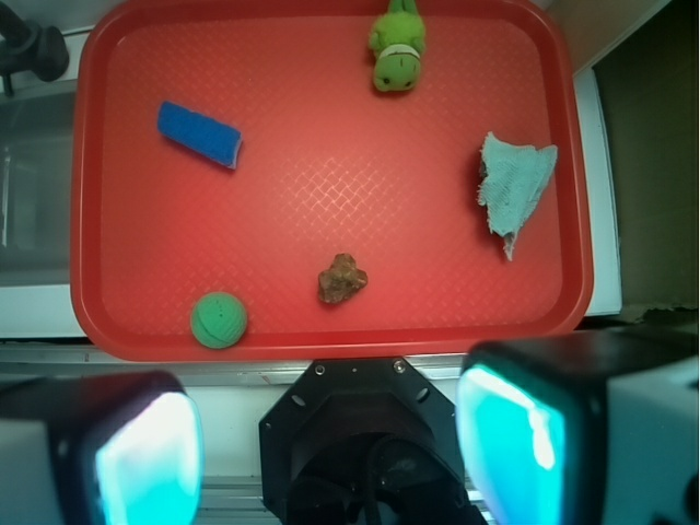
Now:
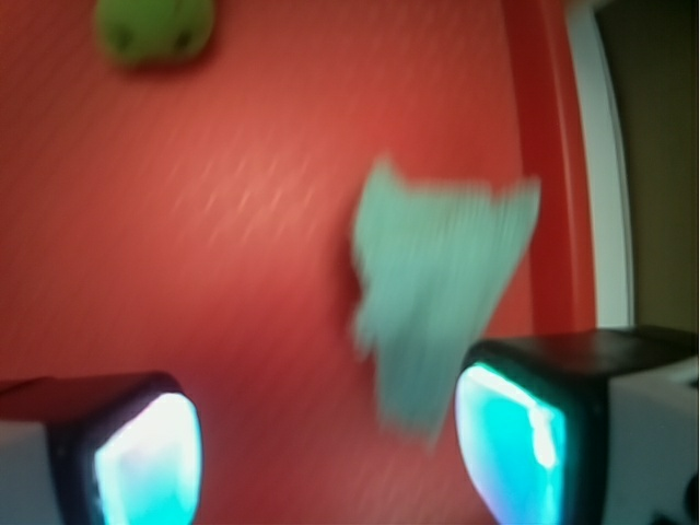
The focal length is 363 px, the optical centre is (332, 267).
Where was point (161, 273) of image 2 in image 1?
[389, 178]
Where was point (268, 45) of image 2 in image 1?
[436, 85]
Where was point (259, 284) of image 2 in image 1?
[430, 186]
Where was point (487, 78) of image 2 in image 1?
[534, 101]
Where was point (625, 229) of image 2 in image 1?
[609, 176]
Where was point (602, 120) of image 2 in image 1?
[595, 122]
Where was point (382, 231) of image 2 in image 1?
[493, 152]
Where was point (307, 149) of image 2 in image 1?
[452, 129]
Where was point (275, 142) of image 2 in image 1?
[438, 126]
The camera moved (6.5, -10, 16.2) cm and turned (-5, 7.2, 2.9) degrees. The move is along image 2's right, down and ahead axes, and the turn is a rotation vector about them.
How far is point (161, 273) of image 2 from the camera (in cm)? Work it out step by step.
Same point in image 1: (389, 178)
Lens distortion: small
Corrected for the turn = (389, 178) rotated by (5, -7.2, -2.9) degrees = (338, 143)
Disparity in x = 338 − 161 = 177 px
Pixels from centre = 338 − 332 = 6 px
Depth = (focal length × move right − pixels from centre × move ahead) ÷ disparity = (363 × 6.5 − 6 × 16.2) ÷ 177 = (2359.5 − 97.2) ÷ 177 = 2262.3 ÷ 177 = 12.8 cm
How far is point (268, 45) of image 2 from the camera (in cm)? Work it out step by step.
Same point in image 1: (436, 85)
Lens distortion: too large to triangulate
Depth ≈ 12.8 cm
